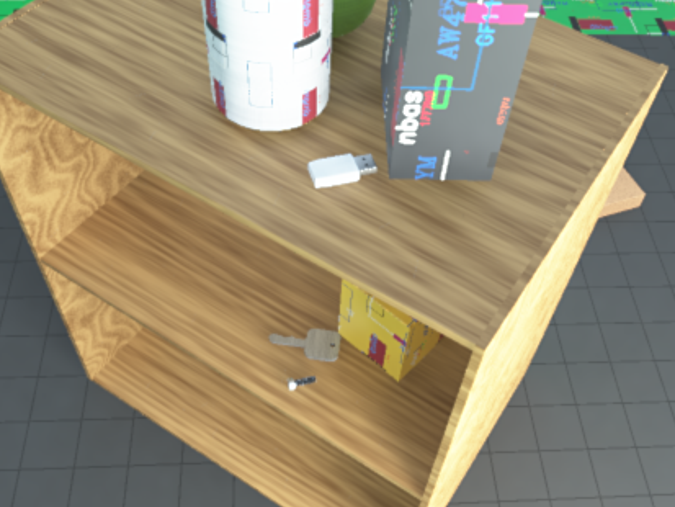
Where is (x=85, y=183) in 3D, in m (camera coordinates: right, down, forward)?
(-0.220, -0.060, 0.683)

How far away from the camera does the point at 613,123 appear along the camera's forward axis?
503 millimetres

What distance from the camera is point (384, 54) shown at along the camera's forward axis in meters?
0.50

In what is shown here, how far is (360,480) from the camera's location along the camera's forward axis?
0.78m

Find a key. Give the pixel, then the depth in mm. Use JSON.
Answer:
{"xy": [314, 344], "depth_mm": 627}

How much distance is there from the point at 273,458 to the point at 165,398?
0.449 ft

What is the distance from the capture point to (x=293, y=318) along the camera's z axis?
64.7 centimetres

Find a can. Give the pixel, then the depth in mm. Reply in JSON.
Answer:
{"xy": [267, 12], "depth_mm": 413}

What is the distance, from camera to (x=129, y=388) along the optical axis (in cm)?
83.1

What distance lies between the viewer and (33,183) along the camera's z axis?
0.63 meters

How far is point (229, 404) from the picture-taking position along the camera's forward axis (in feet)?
2.70

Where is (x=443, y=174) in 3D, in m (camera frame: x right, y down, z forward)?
(0.063, -0.047, 0.459)

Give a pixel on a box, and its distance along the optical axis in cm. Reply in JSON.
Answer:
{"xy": [460, 28], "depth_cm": 38.1}

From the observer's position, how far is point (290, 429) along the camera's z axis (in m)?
0.81

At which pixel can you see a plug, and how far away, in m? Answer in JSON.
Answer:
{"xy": [340, 169], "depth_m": 0.455}

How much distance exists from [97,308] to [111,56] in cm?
33.6

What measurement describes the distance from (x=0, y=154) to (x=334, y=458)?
0.43 m
